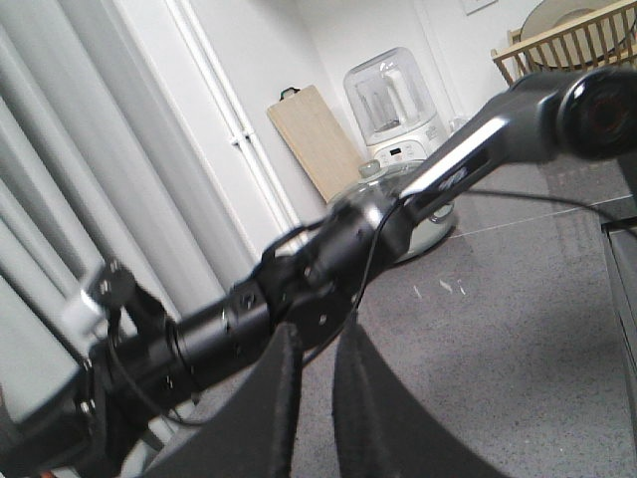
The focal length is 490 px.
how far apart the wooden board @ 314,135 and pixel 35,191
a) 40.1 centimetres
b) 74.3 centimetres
b)
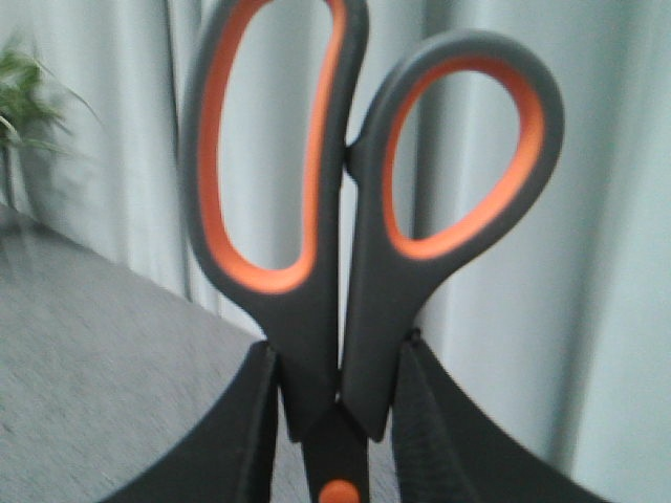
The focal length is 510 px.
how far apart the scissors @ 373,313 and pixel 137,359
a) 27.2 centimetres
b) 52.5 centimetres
b)
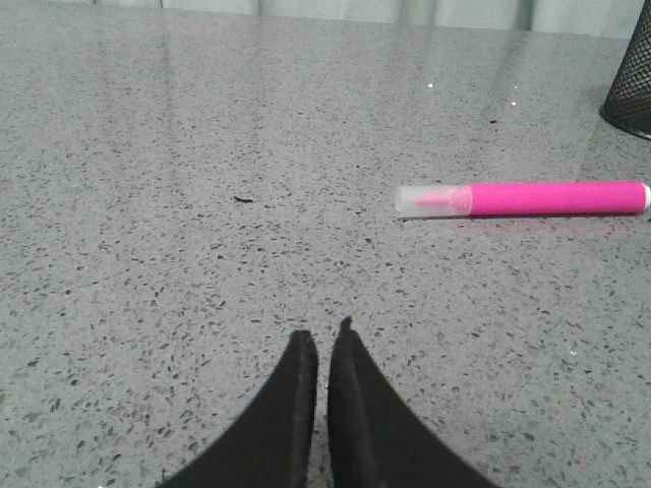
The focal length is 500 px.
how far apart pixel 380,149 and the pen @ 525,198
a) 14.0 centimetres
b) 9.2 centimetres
b)
